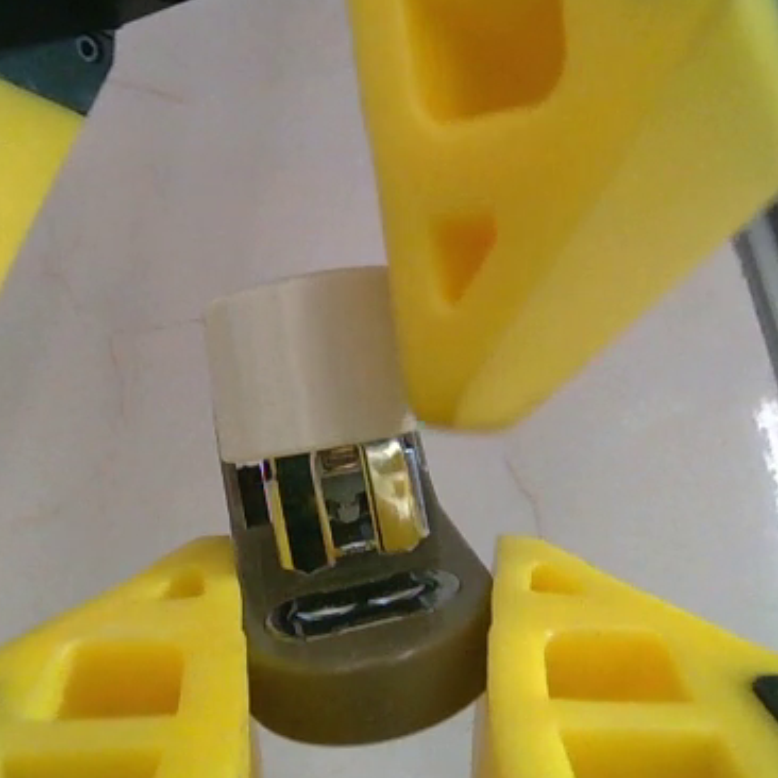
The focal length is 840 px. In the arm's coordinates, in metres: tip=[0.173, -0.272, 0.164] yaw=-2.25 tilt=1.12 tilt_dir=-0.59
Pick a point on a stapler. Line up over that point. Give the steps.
Stapler: pixel (305, 375)
Going straight down, the gripper lands at: (372, 594)
Gap right in the image ≈ 0.000 m
Gap up in the image ≈ 0.009 m
Image right, in the arm's axes = (cos(yaw), sin(yaw)) = (cos(-2.25), sin(-2.25)) = (-0.628, -0.778)
Image up, in the arm's axes = (-sin(yaw), cos(yaw)) = (0.778, -0.628)
Move = gap right × image right + gap up × image up = 0.000 × (-0.628, -0.778) + 0.009 × (0.778, -0.628) = (0.007, -0.006) m
New position = tip + move = (0.173, -0.272) + (0.007, -0.006) = (0.180, -0.278) m
Distance to move = √(0.007² + (-0.006)²) = 0.009 m
Lined up to begin with (within 0.02 m)? 0.009 < 0.02, so yes
